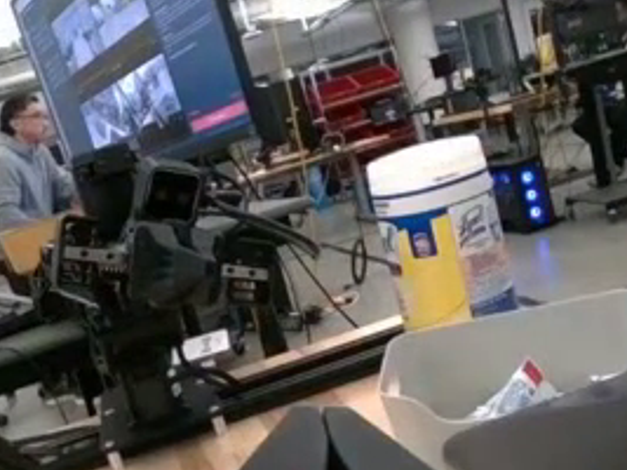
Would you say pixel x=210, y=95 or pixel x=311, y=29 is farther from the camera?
Pixel x=311, y=29.
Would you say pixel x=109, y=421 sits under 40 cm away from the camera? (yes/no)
No.
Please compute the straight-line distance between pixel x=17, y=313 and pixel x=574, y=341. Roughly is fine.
94 cm.
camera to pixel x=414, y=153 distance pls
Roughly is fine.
72 cm.
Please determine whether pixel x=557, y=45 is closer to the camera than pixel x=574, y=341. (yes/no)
No.
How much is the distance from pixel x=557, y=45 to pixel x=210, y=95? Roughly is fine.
398 cm.
